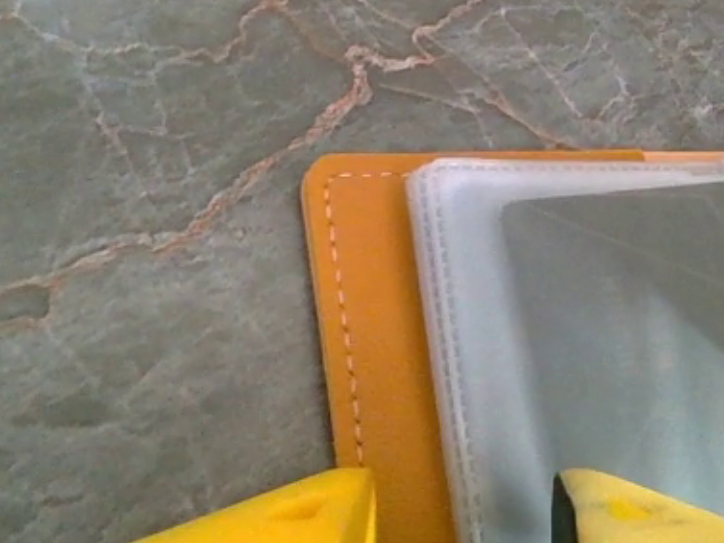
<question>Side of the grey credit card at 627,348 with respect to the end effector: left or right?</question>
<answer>Right.</answer>
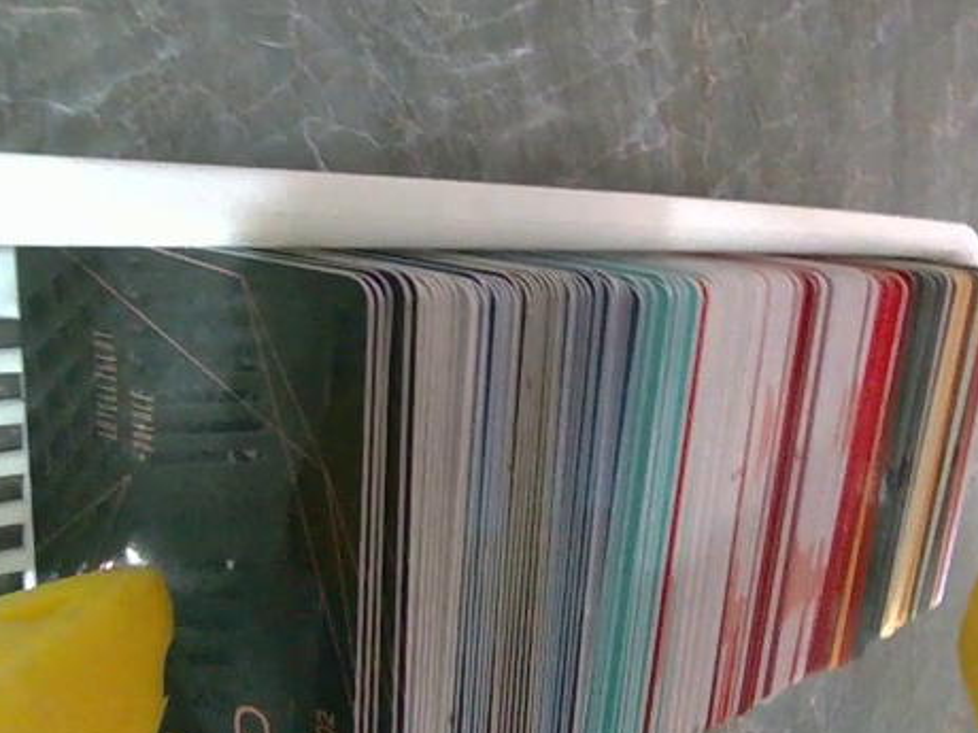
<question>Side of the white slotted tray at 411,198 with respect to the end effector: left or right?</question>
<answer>Left.</answer>
